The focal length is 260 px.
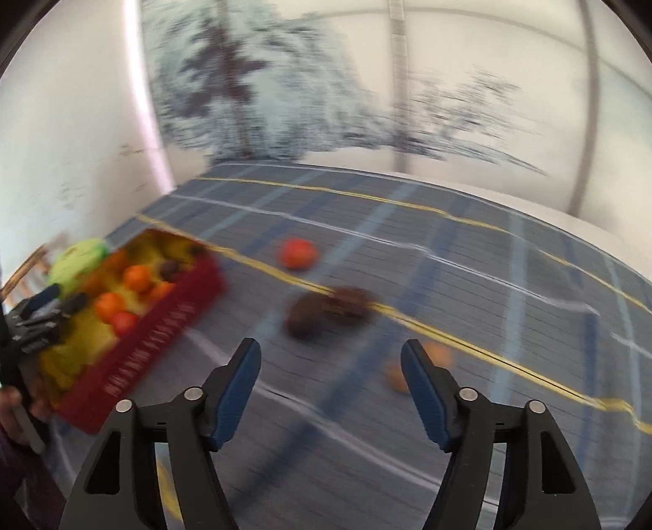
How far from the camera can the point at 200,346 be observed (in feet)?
0.68

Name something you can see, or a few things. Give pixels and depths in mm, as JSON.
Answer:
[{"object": "red fruit", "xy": [298, 253], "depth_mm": 265}]

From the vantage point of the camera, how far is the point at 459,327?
0.650 feet

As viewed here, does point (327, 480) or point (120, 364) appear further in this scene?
point (120, 364)

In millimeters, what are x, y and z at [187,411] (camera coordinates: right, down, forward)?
(-42, 43, 60)

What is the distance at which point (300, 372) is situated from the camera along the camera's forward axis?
0.18 metres

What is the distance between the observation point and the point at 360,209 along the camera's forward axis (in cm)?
38.4

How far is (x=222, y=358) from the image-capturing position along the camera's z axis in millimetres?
196

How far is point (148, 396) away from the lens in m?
0.16

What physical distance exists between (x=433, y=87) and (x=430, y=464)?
67.1 centimetres

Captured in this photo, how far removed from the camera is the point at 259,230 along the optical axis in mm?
359

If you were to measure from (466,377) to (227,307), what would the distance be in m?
0.23

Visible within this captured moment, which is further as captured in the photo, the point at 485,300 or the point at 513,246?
the point at 513,246

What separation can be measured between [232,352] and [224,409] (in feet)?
0.48

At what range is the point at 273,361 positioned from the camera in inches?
7.57

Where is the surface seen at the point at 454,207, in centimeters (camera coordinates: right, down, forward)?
(20.8, -9.5, 37.4)

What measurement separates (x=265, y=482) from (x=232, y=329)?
14.0 centimetres

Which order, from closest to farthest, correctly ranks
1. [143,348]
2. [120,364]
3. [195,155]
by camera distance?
[120,364], [143,348], [195,155]
